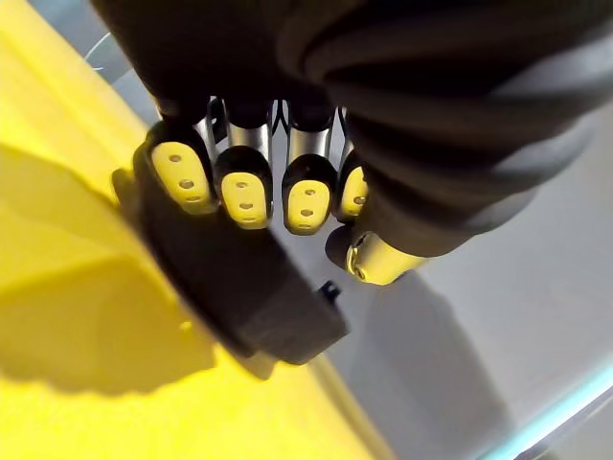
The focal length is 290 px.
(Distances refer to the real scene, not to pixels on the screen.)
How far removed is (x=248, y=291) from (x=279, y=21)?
0.331 ft

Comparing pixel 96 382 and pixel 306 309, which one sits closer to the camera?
pixel 96 382

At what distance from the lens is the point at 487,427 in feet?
2.297

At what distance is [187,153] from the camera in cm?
8.5

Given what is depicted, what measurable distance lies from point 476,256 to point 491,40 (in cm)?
80.3

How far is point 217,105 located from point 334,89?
68mm

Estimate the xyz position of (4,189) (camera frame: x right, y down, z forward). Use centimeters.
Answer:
(-9.5, -1.6, 8.8)

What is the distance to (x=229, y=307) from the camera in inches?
5.00

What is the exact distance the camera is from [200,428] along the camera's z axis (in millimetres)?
79

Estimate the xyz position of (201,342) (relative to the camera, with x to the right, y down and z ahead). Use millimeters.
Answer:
(-41, 37, 105)

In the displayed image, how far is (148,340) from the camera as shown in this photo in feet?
0.282

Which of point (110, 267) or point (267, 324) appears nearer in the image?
point (110, 267)

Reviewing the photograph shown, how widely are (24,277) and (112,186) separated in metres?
0.078

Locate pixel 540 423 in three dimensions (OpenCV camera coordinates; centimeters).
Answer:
(55.4, 44.7, 70.3)

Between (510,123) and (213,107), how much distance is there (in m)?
0.096

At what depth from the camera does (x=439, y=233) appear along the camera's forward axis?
2.83 inches

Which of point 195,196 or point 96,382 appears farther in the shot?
point 195,196

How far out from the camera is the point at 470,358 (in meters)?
0.716

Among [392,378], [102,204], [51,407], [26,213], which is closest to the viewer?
[51,407]

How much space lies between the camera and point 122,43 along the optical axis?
0.219 feet

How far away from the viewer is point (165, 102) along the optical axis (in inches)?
3.06

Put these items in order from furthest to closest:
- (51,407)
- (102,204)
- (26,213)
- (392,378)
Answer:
1. (392,378)
2. (102,204)
3. (26,213)
4. (51,407)

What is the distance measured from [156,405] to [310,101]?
9.2cm
